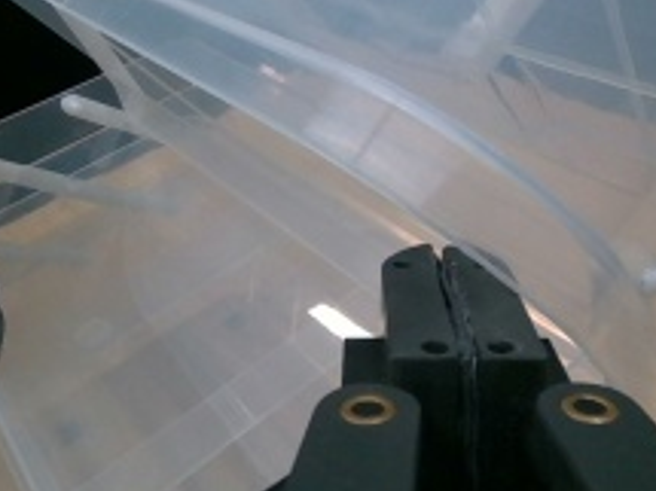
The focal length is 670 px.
What depth does the camera see the spot at pixel (x=501, y=480) at? Reply in plain English. The estimated depth of the spot at pixel (x=501, y=480) from the camera is 0.076 m.
What depth does the camera see the spot at pixel (x=596, y=468) at? Reply in plain English. The estimated depth of the spot at pixel (x=596, y=468) from the camera is 0.058 m.
What depth does the camera see the spot at pixel (x=489, y=462) at? Reply in plain English. The estimated depth of the spot at pixel (x=489, y=462) from the camera is 0.076 m.
What depth does the camera see the spot at pixel (x=511, y=425) at? Reply in plain English. The estimated depth of the spot at pixel (x=511, y=425) from the camera is 0.076 m.
